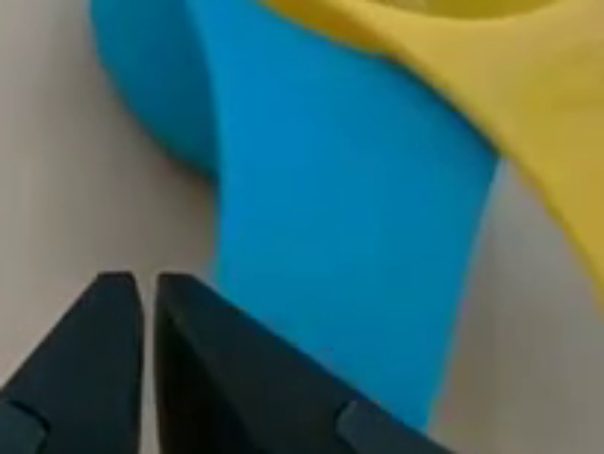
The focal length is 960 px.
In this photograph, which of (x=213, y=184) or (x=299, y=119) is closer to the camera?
(x=299, y=119)

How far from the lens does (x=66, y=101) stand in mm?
180

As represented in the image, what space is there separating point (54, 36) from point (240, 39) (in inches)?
2.72

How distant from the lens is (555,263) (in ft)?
0.668

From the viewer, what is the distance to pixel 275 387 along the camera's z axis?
8.2cm

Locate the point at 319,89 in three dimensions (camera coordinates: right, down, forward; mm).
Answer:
(2, -18, 132)

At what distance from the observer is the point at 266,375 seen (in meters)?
0.085

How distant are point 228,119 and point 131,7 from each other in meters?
0.047

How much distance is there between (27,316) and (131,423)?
0.298ft

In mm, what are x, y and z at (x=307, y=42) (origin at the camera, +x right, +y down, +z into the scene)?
(0, -25, 134)

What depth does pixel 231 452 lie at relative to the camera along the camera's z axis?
0.262ft

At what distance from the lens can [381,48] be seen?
13.4cm

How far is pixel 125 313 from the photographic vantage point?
9.5 cm

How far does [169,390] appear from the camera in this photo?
97 mm

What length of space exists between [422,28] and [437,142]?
16 mm

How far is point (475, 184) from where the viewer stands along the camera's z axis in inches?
5.28

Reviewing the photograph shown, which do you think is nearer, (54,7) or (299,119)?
(299,119)

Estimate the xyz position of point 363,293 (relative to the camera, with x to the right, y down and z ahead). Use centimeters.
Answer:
(0.7, 0.8, 12.5)

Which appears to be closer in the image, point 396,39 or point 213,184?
point 396,39

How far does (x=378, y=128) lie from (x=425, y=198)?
1.1 centimetres

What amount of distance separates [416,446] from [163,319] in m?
0.035
